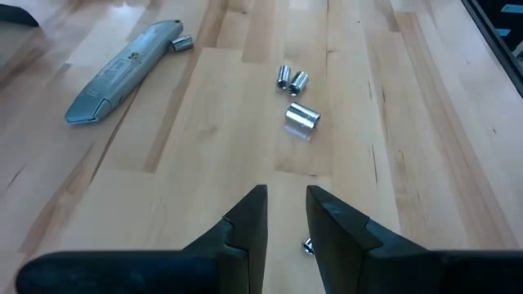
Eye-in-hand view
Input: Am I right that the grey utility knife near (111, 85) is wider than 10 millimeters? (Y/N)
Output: Y
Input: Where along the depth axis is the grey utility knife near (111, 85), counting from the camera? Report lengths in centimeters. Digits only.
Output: 22.4
